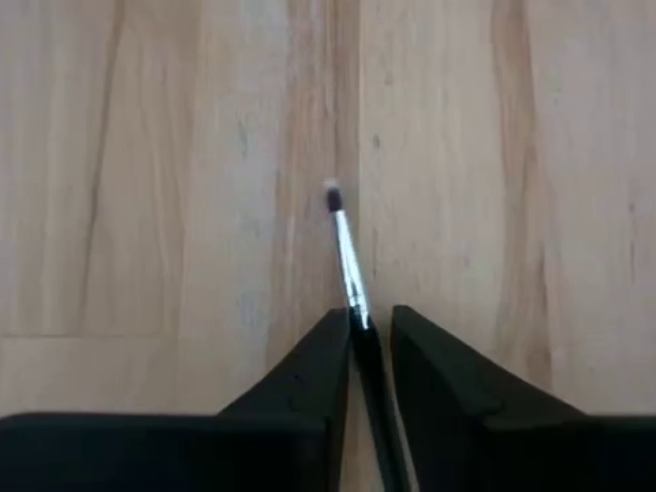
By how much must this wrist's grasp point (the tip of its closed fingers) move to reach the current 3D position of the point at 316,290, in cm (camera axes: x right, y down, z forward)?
(-1.3, -0.7, 0.7)

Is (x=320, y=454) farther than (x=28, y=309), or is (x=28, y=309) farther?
(x=28, y=309)

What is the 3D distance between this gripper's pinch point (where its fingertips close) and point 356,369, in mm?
12

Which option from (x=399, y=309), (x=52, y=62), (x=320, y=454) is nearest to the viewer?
(x=320, y=454)

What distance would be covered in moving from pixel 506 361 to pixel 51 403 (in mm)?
117

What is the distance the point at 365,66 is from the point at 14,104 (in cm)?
10.3

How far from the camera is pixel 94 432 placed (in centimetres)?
3.5

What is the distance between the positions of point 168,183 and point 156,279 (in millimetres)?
26

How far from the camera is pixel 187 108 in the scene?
0.13 metres

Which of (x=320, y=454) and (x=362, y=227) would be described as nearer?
(x=320, y=454)

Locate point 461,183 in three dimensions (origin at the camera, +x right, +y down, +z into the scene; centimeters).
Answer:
(3.5, -1.7, 11.9)

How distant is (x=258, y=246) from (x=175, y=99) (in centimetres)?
5.0

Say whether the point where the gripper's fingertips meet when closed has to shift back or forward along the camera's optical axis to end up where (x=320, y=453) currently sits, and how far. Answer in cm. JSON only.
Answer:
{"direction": "back", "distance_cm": 6.2}

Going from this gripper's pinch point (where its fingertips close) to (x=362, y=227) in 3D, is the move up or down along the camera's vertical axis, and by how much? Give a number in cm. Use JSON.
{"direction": "up", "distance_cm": 2.3}

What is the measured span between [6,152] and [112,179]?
3.4 centimetres

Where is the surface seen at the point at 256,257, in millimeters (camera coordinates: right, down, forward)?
(-19, 3, 118)

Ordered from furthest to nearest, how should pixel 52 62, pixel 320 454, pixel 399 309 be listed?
pixel 52 62 → pixel 399 309 → pixel 320 454

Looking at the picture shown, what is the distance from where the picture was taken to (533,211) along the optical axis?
117 millimetres

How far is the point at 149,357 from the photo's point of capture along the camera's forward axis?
116 millimetres

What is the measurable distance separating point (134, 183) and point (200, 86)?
3.3 cm

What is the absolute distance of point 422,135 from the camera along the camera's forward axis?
12.1 cm

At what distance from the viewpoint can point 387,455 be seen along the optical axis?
106 mm

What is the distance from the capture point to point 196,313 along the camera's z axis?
0.383 feet

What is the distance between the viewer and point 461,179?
0.391 ft

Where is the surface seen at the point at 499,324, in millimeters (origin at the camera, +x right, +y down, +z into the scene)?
(43, 20, 113)

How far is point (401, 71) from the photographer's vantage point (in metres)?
0.12
